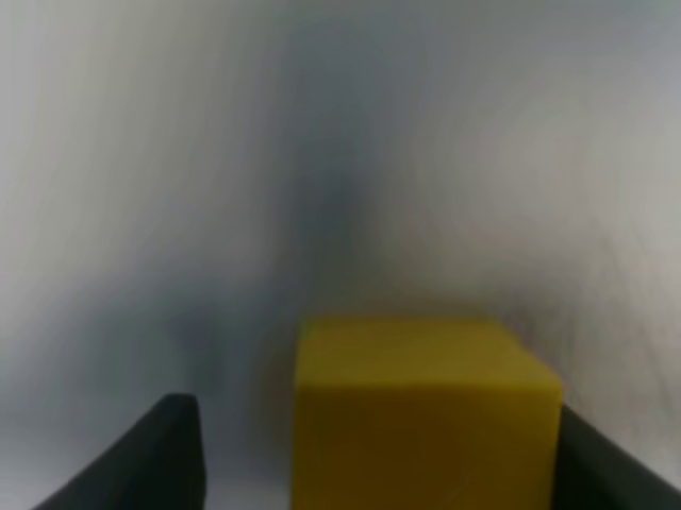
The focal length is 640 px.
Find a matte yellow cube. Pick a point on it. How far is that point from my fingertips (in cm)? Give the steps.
Where the fingertips would meet: pixel (364, 416), depth ≈ 12.4 cm
Matte yellow cube: pixel (426, 425), depth ≈ 9.5 cm
Forward = object depth - fingertip depth = 9.5 - 12.4 = -2.9 cm
Right of the fingertips ≈ 0.8 cm
Down from the fingertips ≈ -0.6 cm
Total distance = √(forward² + right² + down²) = √((-2.9)² + 0.8² + (-0.6)²) = 3.1 cm
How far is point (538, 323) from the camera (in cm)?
13.8
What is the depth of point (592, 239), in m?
0.136
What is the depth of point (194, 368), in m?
0.136
